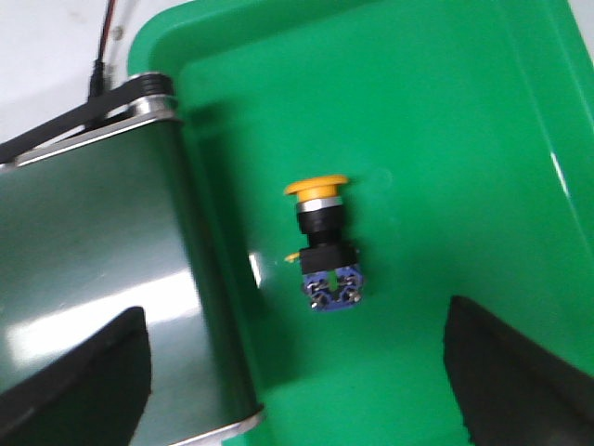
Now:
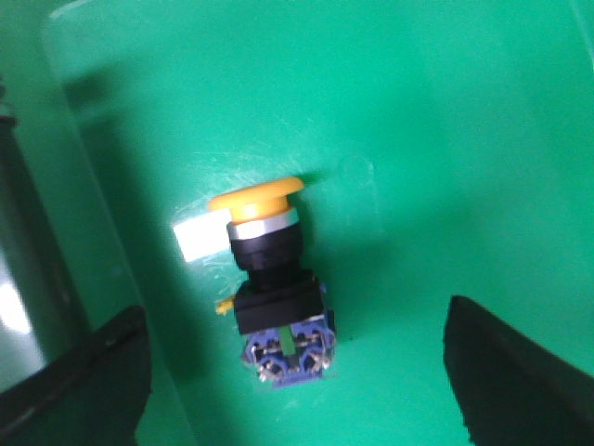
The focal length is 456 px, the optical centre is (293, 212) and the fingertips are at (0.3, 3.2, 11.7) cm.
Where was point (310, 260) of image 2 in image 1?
[348, 235]
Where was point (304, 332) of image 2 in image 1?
[344, 275]
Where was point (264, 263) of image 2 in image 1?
[320, 227]
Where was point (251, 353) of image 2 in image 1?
[308, 288]
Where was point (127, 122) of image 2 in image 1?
[229, 139]
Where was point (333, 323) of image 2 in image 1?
[362, 275]
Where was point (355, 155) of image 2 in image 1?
[380, 167]
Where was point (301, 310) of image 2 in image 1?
[343, 259]
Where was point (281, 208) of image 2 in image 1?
[332, 194]
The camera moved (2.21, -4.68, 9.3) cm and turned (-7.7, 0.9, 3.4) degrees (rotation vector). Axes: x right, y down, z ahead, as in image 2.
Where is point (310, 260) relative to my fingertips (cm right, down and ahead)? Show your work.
Match in image 1: (348, 235)
Lens distortion: small
Without the rotation = (348, 235) rotated by (7.7, -0.9, -3.4) degrees = (340, 171)
Parallax in y = 171 - 260 = -89 px
Pixels from centre = 171 - 212 = -41 px
Depth = (focal length * move down - pixels from centre * move ahead) / parallax = (456 * (-4.68) - (-41) * 9.3) / (-89) = (-2134.08 - (-381.3)) / (-89) = -1752.78 / (-89) = 19.7 cm
Right of the camera = (x - centre x) * depth / focal length = (310 - 293) * 19.7 / 456 = 0.7 cm
Down from the camera = (y - centre y) * depth / focal length = (260 - 212) * 19.7 / 456 = 2.1 cm
Offset = (right, down, depth) - fingertips = (0.7, 2.1, 19.7) - (0.3, 3.2, 11.7) = (0.4, -1.1, 8.0) cm
Between the fingers? no
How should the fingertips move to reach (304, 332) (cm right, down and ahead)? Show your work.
Match in image 1: (344, 275)
Lens distortion: small
Without the rotation = (344, 275) rotated by (7.7, -0.9, -3.4) degrees = (338, 210)
Parallax in y = 210 - 332 = -122 px
Pixels from centre = 210 - 212 = -2 px
Depth = (focal length * move down - pixels from centre * move ahead) / parallax = (456 * (-4.68) - (-2) * 9.3) / (-122) = (-2134.08 - (-18.6)) / (-122) = -2115.48 / (-122) = 17.3 cm
Right of the camera = (x - centre x) * depth / focal length = (304 - 293) * 17.3 / 456 = 0.4 cm
Down from the camera = (y - centre y) * depth / focal length = (332 - 212) * 17.3 / 456 = 4.6 cm
Offset = (right, down, depth) - fingertips = (0.4, 4.6, 17.3) - (0.3, 3.2, 11.7) = (0.1, 1.4, 5.6) cm
Between the fingers? no
